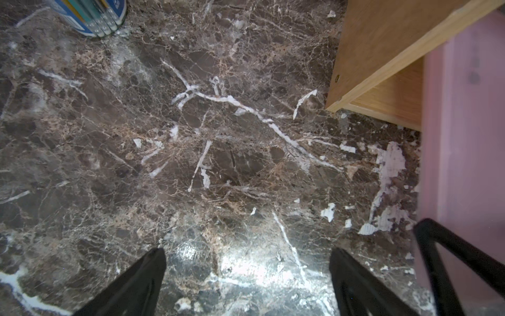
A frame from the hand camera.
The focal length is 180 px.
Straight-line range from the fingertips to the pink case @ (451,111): 16.9cm.
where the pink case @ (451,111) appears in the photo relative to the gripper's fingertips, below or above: Above.
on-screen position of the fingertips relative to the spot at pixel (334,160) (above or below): Below.
